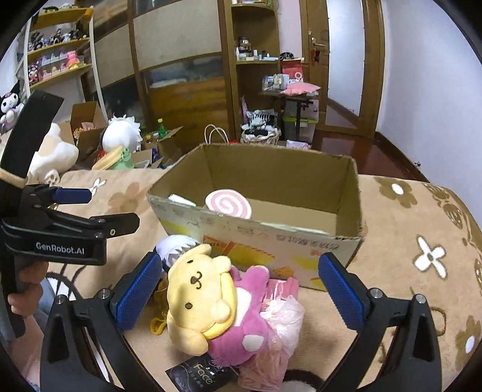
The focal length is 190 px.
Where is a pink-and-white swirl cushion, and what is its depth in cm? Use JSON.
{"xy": [228, 207], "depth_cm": 25.4}
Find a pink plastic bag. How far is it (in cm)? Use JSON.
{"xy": [280, 317], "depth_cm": 16.4}
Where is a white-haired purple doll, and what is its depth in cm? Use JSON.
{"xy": [176, 245], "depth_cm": 18.9}
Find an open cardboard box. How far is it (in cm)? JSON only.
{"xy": [271, 241], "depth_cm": 16.5}
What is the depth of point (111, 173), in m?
0.47
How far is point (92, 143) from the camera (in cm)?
80.4
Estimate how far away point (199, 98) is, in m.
1.20
